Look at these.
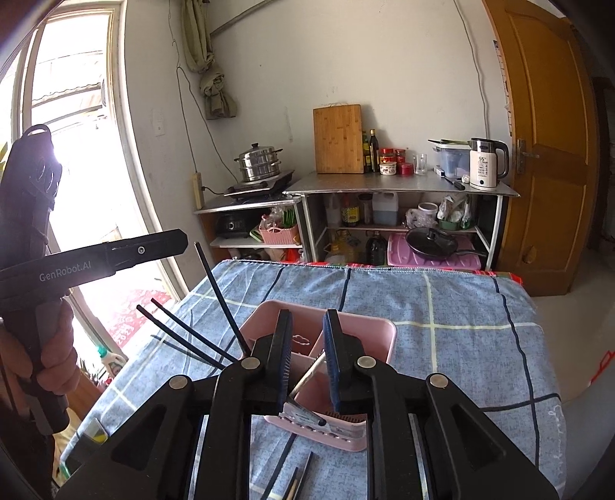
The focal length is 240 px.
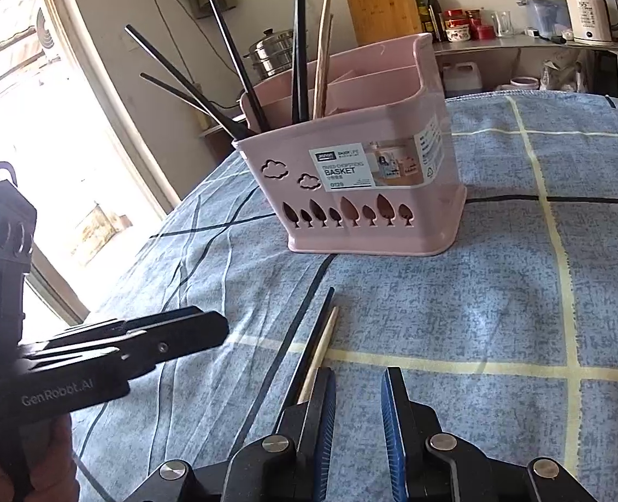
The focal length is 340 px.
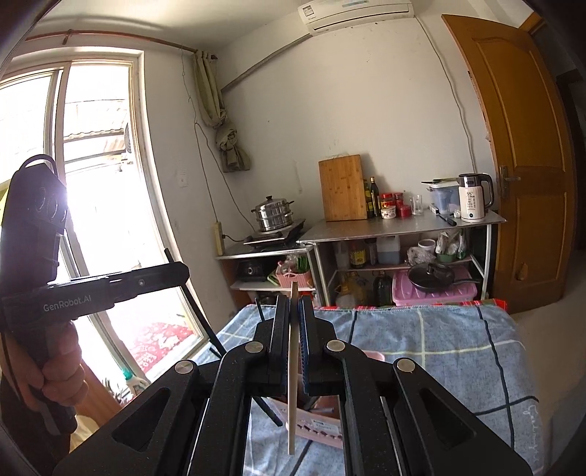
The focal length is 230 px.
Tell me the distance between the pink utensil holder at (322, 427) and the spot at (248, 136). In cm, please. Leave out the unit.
189.2
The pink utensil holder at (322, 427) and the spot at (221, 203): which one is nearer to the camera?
pink utensil holder at (322, 427)
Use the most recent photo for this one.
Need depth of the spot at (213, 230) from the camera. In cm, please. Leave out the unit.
155.5
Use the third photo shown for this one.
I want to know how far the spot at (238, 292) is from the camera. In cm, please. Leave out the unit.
170.8
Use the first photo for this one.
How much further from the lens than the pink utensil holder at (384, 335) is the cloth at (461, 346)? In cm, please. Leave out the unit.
8.4
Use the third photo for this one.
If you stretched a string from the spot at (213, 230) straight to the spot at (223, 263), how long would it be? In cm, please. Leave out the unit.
25.2
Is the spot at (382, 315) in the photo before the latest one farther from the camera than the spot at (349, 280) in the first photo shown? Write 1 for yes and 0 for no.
0
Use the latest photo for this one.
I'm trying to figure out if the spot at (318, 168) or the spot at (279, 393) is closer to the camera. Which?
spot at (279, 393)
